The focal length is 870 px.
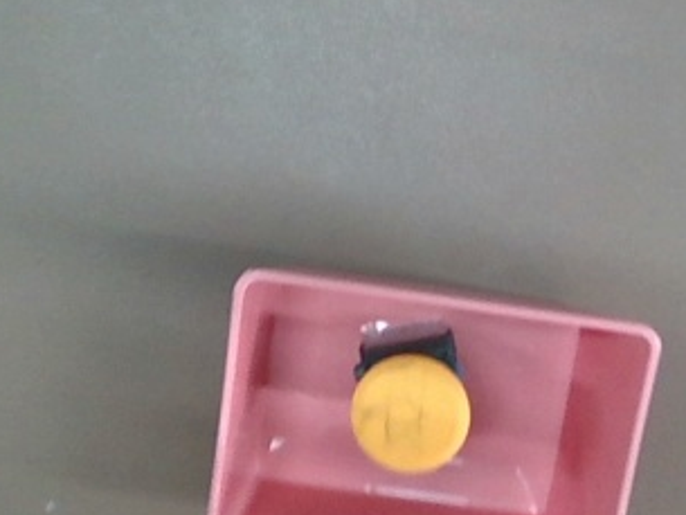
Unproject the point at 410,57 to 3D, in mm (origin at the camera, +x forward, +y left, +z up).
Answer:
(346, -27, 79)

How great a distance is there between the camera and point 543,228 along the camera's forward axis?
1.161 ft

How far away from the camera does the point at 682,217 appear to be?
1.156ft

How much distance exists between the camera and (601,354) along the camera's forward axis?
1.088 ft

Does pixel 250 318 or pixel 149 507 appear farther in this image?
pixel 149 507

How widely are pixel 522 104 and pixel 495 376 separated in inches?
4.41

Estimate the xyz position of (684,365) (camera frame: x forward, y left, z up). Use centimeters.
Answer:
(36.1, -14.4, -4.6)

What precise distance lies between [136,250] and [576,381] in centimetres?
18.8

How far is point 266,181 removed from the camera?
1.159 feet

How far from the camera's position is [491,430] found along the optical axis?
1.195 feet

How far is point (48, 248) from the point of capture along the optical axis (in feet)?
1.17

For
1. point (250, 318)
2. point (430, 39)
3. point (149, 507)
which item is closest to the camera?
point (250, 318)

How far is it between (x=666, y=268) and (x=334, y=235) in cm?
13.8

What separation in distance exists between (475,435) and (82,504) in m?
0.17

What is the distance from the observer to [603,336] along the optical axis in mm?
331

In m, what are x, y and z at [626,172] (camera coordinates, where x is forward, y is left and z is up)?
(0.350, -0.115, 0.035)

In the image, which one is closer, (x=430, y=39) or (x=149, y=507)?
(x=430, y=39)

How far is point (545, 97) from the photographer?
34.7cm

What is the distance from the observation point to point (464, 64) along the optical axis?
0.35 meters

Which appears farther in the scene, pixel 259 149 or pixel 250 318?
pixel 259 149

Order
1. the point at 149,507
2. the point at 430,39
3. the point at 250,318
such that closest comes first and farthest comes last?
the point at 250,318, the point at 430,39, the point at 149,507

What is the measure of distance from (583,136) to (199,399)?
0.629ft
